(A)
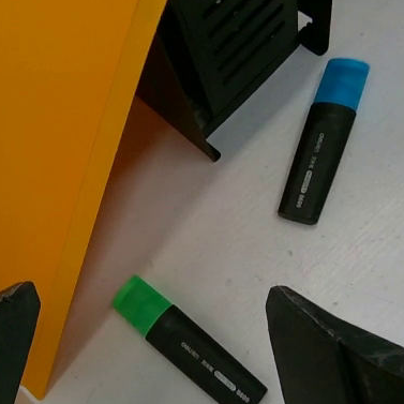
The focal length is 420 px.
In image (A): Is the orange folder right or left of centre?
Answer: left
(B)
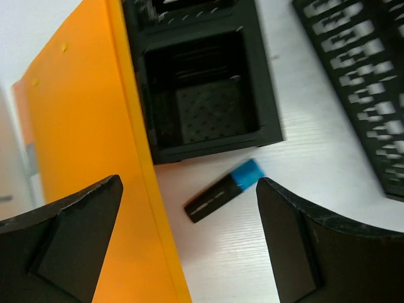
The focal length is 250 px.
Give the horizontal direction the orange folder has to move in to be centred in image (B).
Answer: right
